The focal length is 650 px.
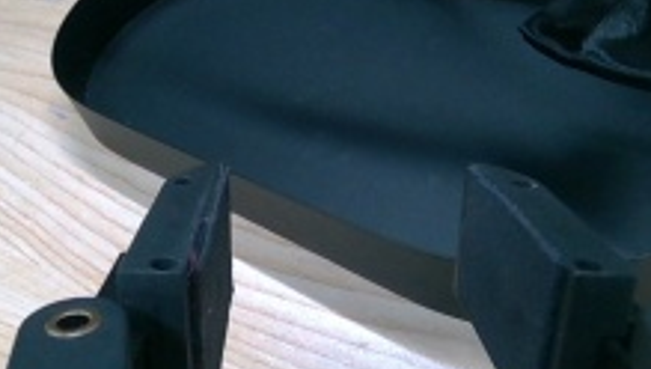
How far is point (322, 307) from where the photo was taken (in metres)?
0.200

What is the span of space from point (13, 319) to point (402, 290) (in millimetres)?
139

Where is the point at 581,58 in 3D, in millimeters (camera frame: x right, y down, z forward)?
(69, -34, 180)

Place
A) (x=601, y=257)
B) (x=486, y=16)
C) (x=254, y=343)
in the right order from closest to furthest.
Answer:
(x=601, y=257)
(x=254, y=343)
(x=486, y=16)

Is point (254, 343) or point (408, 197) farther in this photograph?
point (408, 197)

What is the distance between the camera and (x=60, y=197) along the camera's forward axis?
26.2 centimetres

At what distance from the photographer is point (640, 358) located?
0.070 m

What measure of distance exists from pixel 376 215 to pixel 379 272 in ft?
0.094

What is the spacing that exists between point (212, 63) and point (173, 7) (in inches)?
2.57

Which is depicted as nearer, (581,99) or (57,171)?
(581,99)

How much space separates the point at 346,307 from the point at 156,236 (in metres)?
0.125

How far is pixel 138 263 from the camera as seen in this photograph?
0.073 meters

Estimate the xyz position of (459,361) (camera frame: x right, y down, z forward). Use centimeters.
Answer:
(3.7, 4.9, 17.9)

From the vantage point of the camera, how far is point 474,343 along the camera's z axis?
18.1cm

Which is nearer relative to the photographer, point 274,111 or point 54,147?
point 274,111

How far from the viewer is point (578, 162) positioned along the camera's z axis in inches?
8.39

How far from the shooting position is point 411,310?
0.631 feet

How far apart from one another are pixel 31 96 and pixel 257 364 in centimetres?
20.6

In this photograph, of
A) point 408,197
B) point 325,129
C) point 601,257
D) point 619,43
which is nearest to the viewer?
point 601,257

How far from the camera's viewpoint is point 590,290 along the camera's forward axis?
74 millimetres

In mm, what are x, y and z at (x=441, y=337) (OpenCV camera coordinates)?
(33, 44, 185)

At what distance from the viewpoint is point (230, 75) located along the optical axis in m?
0.288

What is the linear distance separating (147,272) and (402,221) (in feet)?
0.488
